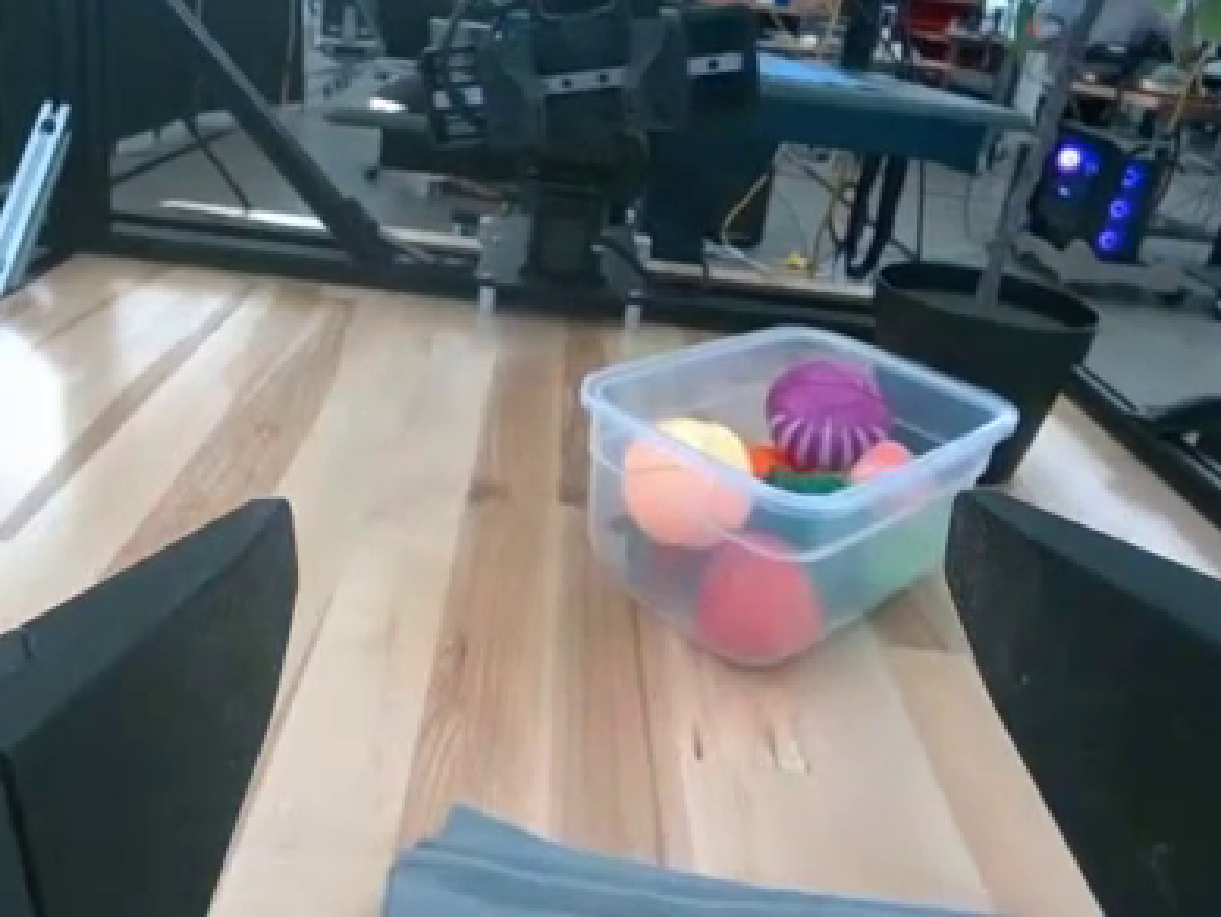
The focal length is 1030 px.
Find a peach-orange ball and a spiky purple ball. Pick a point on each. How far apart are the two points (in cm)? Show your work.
Peach-orange ball: pixel (688, 494), depth: about 36.8 cm
Spiky purple ball: pixel (830, 400), depth: about 45.6 cm
Offset in the image plane: about 8.2 cm
Depth offset = 45.6 - 36.8 = 8.8 cm
Distance = sqrt(offset in the image plane^2 + depth offset^2) = sqrt(8.2^2 + 8.8^2) = 12.0 cm
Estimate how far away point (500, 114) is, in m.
0.577
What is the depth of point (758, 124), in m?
1.130
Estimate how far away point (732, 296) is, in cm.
80.0
